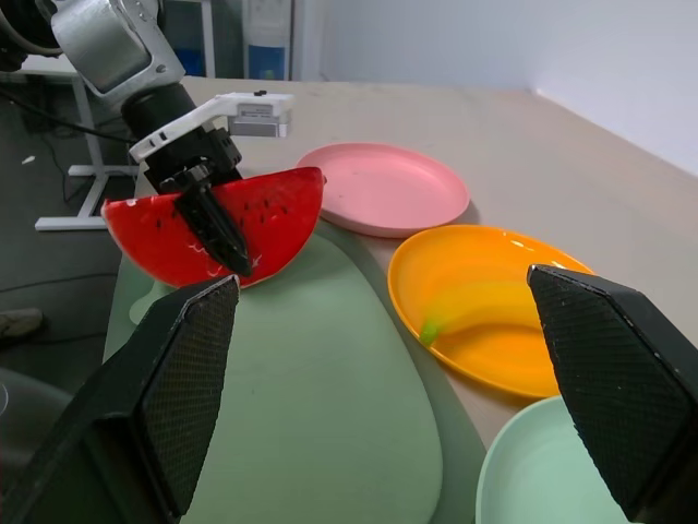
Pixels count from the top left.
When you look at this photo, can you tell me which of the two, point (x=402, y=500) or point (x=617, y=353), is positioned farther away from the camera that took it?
Point (x=402, y=500)
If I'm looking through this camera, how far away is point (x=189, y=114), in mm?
~278 mm
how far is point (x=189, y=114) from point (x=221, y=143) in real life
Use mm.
~34 mm
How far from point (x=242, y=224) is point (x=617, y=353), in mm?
~278 mm
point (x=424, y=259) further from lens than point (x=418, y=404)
Yes
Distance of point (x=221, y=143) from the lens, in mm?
~308 mm
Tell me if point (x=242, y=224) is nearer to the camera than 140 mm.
No
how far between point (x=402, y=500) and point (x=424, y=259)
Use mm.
~210 mm
